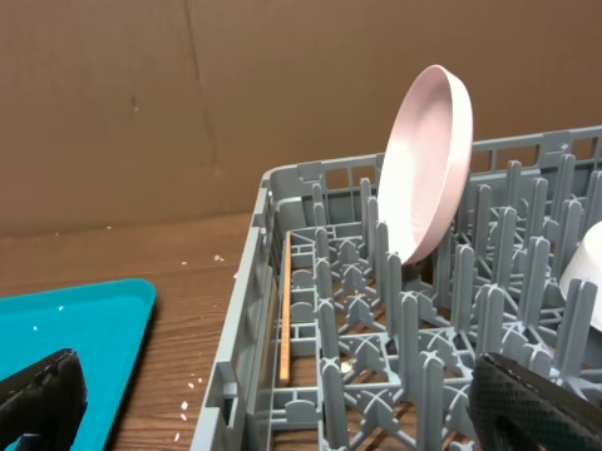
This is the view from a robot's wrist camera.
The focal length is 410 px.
viewer distance to the spot at pixel (368, 383): 31.2 cm
the spot at pixel (226, 414) distance from viewpoint: 21.1 cm
depth reading for the spot at pixel (99, 254): 57.7 cm
the spot at pixel (368, 383) → the spot at pixel (480, 57) length: 44.3 cm
nearest pick (the spot at pixel (211, 125), the spot at pixel (577, 414)): the spot at pixel (577, 414)
